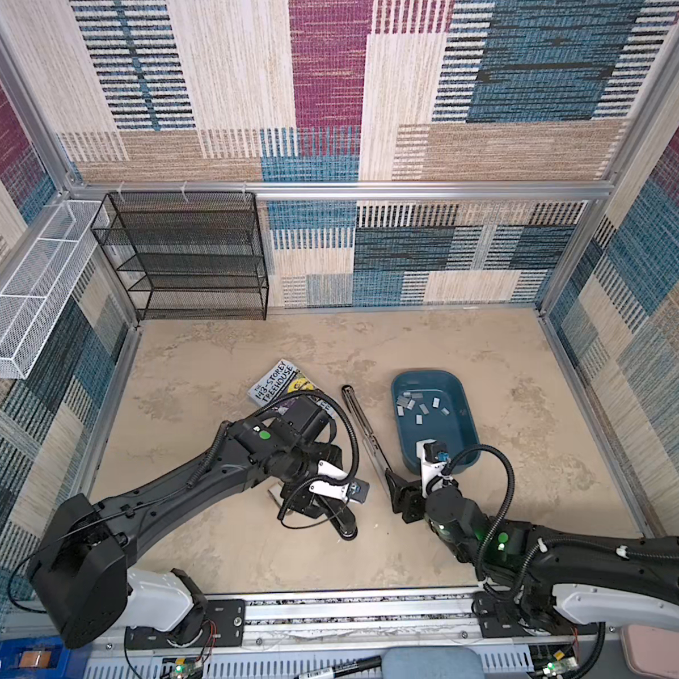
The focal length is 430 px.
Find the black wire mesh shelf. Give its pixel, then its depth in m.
(178, 252), 1.123 m
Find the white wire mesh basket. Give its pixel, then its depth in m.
(0, 348), 0.704 m
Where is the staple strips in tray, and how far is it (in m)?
(407, 401), 1.027 m
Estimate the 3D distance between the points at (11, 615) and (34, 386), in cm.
41.1
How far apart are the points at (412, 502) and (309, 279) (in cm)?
68.3
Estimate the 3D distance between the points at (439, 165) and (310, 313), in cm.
52.0
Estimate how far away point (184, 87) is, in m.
0.807
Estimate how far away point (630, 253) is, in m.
0.926
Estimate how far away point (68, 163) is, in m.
0.921
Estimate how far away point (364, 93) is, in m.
0.823
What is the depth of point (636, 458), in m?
0.926
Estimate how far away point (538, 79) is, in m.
0.812
